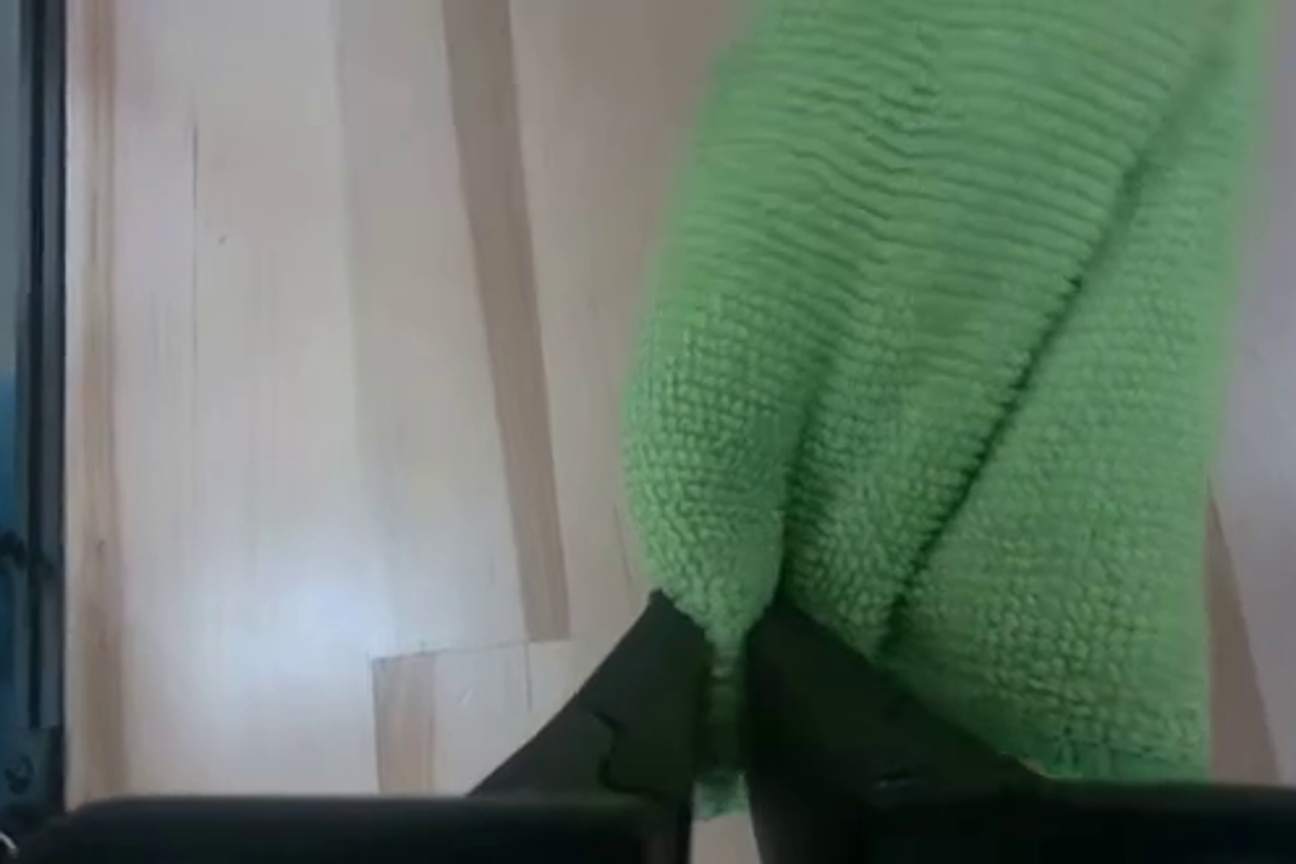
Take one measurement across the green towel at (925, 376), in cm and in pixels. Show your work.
Actual size ≈ 6.7 cm
Opposite edges: (640, 354), (1219, 399)
Apparent size = sqrt((1219 - 640)^2 + (399 - 354)^2) = 581 px
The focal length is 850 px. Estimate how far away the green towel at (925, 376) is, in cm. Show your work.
Distance from the camera = focal length * actual size / apparent size = 850 * 6.7 / 581 = 9.8 cm
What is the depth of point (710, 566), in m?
0.099
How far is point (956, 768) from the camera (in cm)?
6.2
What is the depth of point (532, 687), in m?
0.140
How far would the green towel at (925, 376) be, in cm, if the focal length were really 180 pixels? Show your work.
Distance from the camera = focal length * actual size / apparent size = 180 * 6.7 / 581 = 2.1 cm
